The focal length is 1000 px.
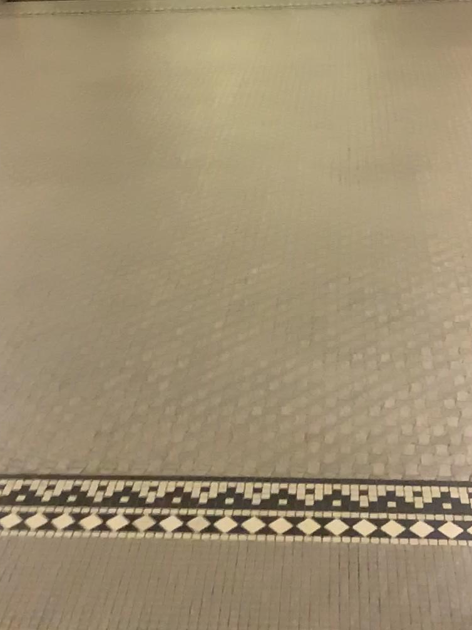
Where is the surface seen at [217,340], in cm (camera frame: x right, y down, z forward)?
(-6, 7, 306)

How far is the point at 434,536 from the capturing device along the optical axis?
223cm

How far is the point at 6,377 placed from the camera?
2.93 m

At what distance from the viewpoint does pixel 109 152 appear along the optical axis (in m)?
4.66

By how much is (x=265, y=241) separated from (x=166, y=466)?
4.52 ft

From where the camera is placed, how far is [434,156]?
14.3 feet

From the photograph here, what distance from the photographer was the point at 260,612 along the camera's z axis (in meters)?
2.06

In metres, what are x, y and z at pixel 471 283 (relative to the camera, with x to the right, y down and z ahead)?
(0.78, -0.10, 3.30)

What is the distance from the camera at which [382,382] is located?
280 cm

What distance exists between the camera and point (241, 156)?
4.49 metres

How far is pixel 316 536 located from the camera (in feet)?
7.39

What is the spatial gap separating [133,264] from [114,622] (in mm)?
1718

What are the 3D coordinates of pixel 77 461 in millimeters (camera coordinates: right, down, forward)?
(-398, 366, 2547)

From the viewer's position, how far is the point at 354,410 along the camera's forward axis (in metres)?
2.68
